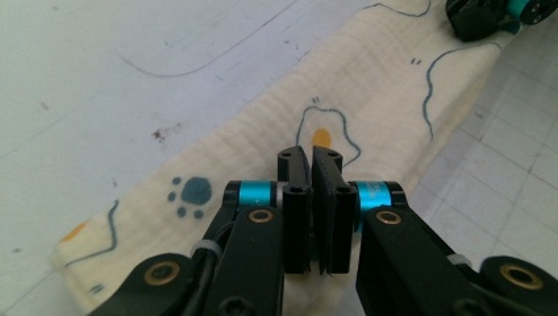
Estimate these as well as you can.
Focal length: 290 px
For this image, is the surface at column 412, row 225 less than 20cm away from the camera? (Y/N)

Y.

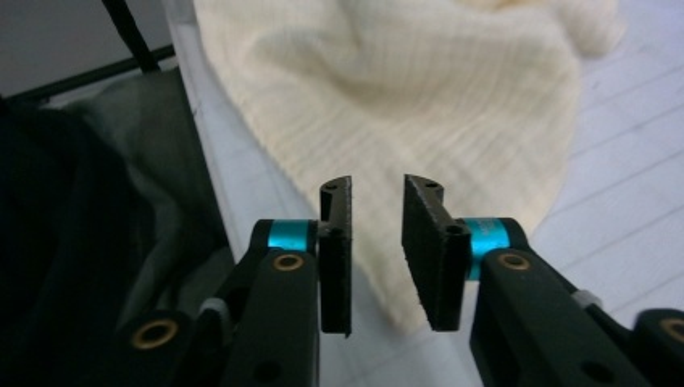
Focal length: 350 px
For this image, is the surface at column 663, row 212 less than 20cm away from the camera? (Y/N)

Y.

